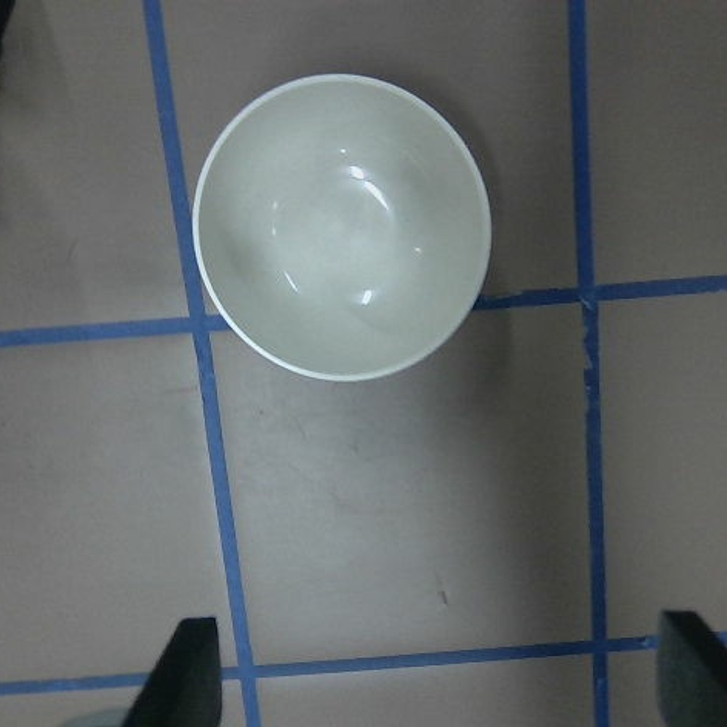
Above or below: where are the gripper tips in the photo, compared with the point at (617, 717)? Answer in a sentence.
In the photo, the gripper tips are above the point at (617, 717).
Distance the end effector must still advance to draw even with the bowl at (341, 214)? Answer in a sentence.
Projected onto the approach axis, the distance from the fingertips to the bowl at (341, 214) comes to 0.284 metres.
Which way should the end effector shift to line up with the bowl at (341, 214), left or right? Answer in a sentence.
The lateral correction needed for the bowl at (341, 214) is to the left.
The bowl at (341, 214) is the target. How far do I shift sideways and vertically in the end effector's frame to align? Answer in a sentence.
The alignment correction needed for the bowl at (341, 214) in the gripper's frame is 0.037 metres to the left and 0.121 metres up.
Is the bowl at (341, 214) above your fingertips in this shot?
Yes.
